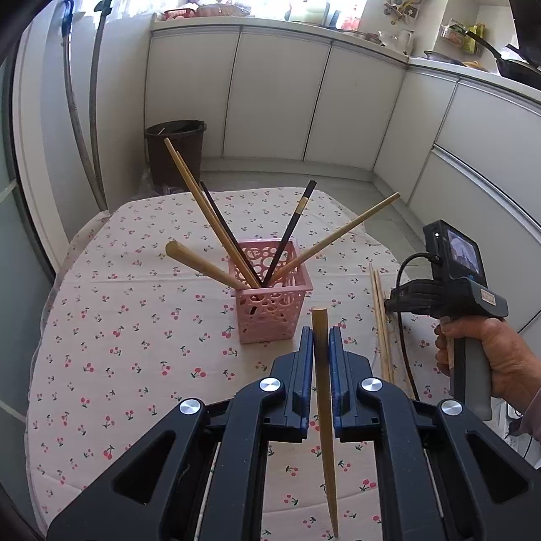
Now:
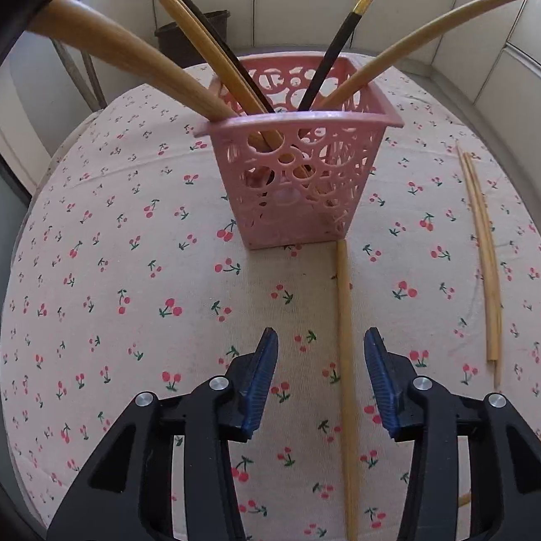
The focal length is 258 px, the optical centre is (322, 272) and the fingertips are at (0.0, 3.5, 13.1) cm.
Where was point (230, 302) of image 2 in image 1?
[233, 370]
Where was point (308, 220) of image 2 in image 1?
[273, 329]
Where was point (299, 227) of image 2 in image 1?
[269, 332]
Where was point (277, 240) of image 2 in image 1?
[257, 339]
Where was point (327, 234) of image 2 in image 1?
[283, 335]
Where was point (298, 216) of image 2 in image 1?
[268, 327]
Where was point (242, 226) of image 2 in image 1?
[240, 332]
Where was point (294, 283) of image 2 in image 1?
[267, 361]
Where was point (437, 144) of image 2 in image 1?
[355, 268]
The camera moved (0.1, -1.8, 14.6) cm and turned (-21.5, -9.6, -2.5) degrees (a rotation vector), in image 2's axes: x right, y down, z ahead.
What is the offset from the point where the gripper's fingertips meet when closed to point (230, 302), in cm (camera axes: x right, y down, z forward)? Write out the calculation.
In image 1: (233, 370)
Lens distortion: too large to triangulate
Estimated depth ≈ 14.8 cm
Right of the camera ≈ -5.6 cm
Down from the camera ≈ 1.8 cm
From the fingertips = (right, down, depth) - fingertips = (-5.6, 1.8, 14.8) - (0.0, 3.5, 13.1) = (-5.6, -1.7, 1.7) cm
Is that point where the fingertips would close? no
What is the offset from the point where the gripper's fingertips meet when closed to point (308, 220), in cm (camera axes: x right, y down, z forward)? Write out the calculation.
In image 1: (273, 329)
Lens distortion: small
Without the rotation = (273, 329) rotated by (21.5, 9.6, 2.5) degrees = (317, 229)
Parallax in x = 317 - 308 = 9 px, too small to triangulate
Estimated depth ≈ 14.4 cm
Right of the camera = (x - centre x) · depth / focal length = (308 - 322) · 14.4 / 258 = -0.8 cm
Down from the camera = (y - centre y) · depth / focal length = (220 - 272) · 14.4 / 258 = -2.9 cm
From the fingertips = (right, down, depth) - fingertips = (-0.8, -2.9, 14.4) - (0.0, 3.5, 13.1) = (-0.8, -6.4, 1.3) cm
Is that point where the fingertips would close? no
